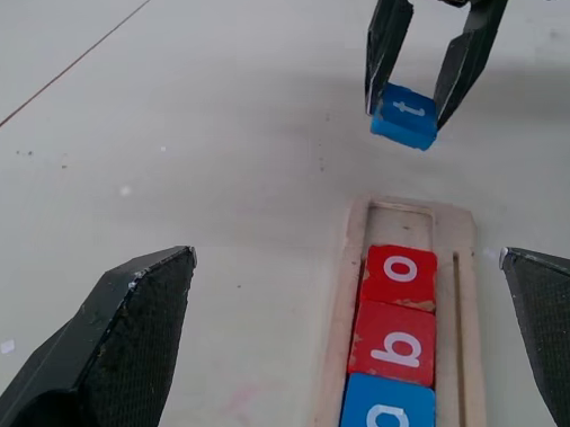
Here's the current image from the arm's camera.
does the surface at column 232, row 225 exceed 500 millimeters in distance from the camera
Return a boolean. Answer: False
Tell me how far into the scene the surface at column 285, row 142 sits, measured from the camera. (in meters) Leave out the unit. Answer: 0.266
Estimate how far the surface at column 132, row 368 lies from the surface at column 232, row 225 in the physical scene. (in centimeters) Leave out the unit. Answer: 15.3
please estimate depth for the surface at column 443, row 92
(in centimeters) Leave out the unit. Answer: 22.1
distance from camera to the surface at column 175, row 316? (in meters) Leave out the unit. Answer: 0.090
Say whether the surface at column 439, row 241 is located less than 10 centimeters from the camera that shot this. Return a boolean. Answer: False
